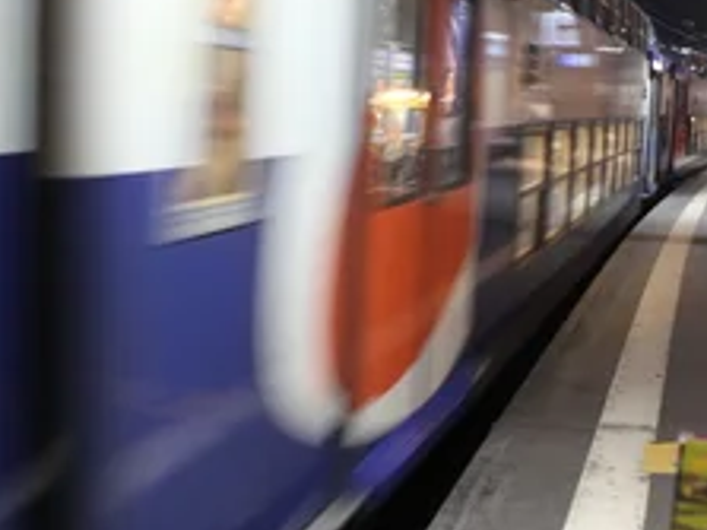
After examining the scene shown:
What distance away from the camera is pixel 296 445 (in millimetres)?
4082

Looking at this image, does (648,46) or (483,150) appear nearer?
(483,150)

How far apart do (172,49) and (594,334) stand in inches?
291

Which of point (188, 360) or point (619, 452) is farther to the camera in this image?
point (619, 452)

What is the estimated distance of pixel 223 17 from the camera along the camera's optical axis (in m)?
3.31

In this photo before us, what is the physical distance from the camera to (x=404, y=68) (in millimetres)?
5132

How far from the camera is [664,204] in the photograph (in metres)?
24.0

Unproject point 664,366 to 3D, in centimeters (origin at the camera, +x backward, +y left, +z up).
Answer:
(-881, -194, -63)

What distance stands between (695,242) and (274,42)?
1342cm

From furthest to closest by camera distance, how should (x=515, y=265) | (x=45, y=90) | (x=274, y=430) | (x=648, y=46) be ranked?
(x=648, y=46)
(x=515, y=265)
(x=274, y=430)
(x=45, y=90)

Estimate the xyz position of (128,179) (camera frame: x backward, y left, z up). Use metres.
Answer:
(-2.84, 0.44, 0.17)

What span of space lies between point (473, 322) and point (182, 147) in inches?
155

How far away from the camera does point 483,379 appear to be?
7471 mm

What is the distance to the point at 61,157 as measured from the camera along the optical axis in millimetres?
2641

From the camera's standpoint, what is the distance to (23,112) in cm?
256

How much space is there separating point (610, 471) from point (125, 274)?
395 cm

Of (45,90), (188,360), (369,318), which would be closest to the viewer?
(45,90)

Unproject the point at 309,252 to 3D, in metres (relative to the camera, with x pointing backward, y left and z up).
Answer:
(-4.09, 0.12, 0.04)

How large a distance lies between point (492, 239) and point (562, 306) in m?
4.72

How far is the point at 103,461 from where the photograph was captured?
2.85m

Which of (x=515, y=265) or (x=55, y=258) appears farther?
(x=515, y=265)

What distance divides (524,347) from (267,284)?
630 cm

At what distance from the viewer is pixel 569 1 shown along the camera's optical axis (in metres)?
9.99
